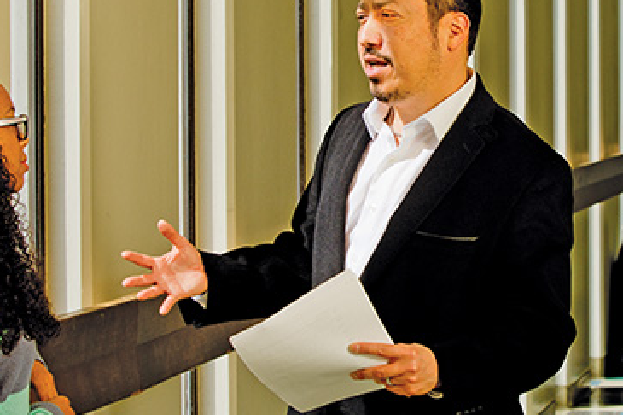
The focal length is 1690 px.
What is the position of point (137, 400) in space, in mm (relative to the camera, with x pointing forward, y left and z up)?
(4348, 436, -485)

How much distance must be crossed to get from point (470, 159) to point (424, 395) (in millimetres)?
391

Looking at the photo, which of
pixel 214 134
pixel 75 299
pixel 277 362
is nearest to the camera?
pixel 277 362

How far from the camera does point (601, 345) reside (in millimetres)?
9631

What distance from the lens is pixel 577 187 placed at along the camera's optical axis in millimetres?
8485

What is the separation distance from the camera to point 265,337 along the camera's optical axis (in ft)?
8.38

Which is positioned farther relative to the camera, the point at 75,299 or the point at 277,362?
the point at 75,299

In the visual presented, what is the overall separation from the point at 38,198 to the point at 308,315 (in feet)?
4.79

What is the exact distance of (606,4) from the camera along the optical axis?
9.80 m

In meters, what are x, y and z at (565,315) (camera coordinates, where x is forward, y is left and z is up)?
(2.69, -0.41, -0.17)

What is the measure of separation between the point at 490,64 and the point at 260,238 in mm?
2593

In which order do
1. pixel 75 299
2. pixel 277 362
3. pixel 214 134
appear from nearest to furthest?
1. pixel 277 362
2. pixel 75 299
3. pixel 214 134

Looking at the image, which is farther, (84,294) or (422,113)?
(84,294)

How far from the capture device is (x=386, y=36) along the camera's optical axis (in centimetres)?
277

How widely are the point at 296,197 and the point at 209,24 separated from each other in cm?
83

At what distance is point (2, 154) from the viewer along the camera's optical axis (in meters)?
2.96

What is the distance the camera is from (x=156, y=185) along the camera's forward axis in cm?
431

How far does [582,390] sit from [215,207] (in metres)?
4.70

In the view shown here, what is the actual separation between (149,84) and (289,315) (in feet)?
5.92

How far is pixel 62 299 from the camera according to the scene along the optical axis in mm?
3894

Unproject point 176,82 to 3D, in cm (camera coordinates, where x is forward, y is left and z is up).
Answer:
(442, 35, 32)

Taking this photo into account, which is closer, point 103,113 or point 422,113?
point 422,113

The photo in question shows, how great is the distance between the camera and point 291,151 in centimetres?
519
